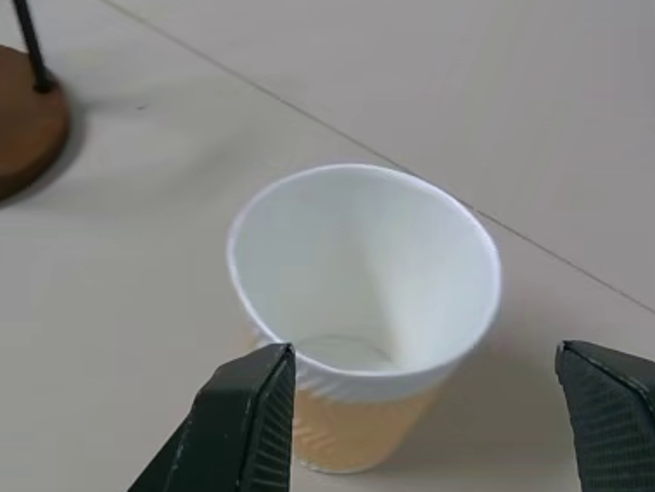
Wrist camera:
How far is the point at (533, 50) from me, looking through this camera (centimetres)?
around 42cm

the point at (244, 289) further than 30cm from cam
nope

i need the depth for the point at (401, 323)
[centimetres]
around 24cm

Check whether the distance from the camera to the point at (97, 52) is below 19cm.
nope

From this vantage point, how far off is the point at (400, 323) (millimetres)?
around 240mm

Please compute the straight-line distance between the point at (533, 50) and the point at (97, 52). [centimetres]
around 25cm

